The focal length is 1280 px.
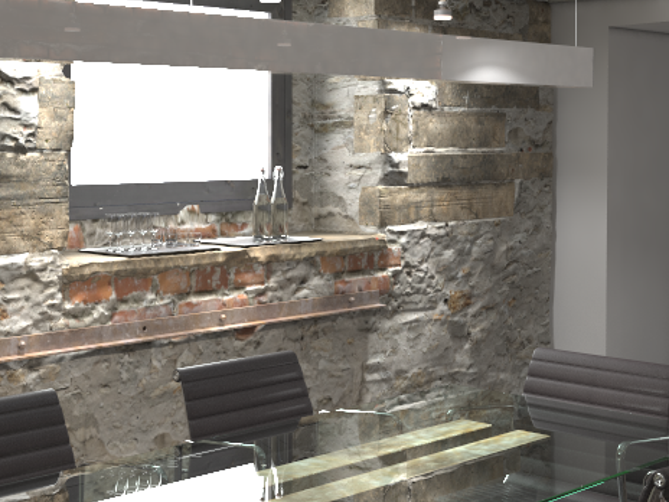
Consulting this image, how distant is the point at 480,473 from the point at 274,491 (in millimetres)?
502

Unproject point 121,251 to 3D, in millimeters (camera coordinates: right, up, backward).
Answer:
(-754, -3, -4499)

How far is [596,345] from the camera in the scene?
6373 mm

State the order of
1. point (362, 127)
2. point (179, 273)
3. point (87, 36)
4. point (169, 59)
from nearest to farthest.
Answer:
1. point (87, 36)
2. point (169, 59)
3. point (179, 273)
4. point (362, 127)

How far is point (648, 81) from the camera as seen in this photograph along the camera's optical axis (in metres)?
6.52

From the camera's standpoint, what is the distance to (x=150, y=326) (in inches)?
176

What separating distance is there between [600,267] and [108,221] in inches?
109

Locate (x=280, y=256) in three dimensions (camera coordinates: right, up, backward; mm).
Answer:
(-211, -19, -4960)

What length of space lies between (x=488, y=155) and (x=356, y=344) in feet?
3.94

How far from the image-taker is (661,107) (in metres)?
6.63

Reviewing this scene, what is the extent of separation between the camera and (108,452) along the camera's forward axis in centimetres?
441

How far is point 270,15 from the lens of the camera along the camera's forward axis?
212 inches

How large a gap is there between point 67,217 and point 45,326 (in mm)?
370

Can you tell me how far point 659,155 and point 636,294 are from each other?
0.73m

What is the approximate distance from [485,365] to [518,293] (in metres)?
0.43

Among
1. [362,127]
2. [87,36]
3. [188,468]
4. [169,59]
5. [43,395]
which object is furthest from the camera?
[362,127]

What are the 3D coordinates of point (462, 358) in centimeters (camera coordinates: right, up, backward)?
(58, -49, -593)

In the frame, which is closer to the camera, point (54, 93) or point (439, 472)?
point (439, 472)

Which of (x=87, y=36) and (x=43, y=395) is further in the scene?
(x=43, y=395)

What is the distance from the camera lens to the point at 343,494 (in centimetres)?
283

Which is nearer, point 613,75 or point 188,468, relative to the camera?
point 188,468

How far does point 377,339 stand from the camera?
17.9 ft

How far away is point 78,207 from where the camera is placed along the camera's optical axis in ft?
15.4
